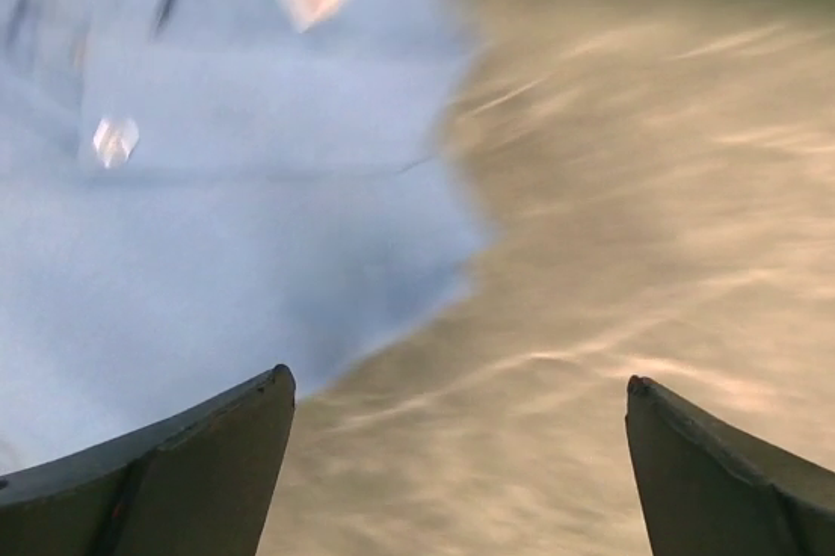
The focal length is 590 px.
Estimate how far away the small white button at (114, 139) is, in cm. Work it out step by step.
True size ≈ 1.5 cm
Opposite edges: (113, 167), (116, 122)
Size in pixels = √((116 - 113)² + (167 - 122)²) = 45 px
Distance = focal length × true size / size in pixels = 590 × 1.5 / 45 = 19.7 cm
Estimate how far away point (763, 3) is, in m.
0.30
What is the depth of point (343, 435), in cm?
29.4
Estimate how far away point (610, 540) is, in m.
0.37
